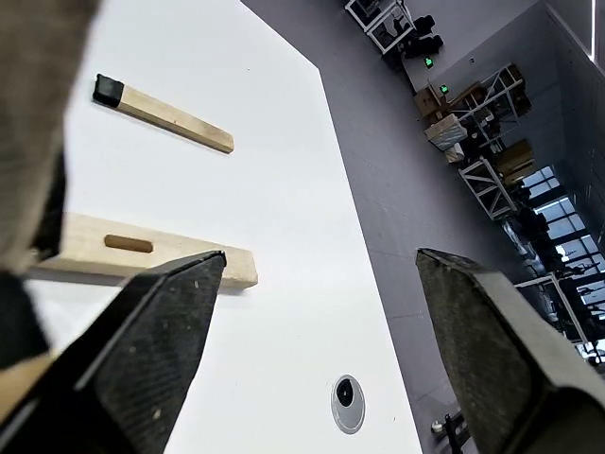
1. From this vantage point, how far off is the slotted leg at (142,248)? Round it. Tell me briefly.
Approximately 22 cm.
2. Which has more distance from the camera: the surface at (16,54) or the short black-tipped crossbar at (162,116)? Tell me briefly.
The short black-tipped crossbar at (162,116) is deeper.
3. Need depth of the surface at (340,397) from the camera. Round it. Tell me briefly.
Looks like 32 cm.
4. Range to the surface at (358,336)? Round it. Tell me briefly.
Roughly 38 cm.
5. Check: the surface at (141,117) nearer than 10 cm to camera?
no
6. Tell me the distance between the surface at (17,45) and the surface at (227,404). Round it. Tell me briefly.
The distance is about 24 cm.
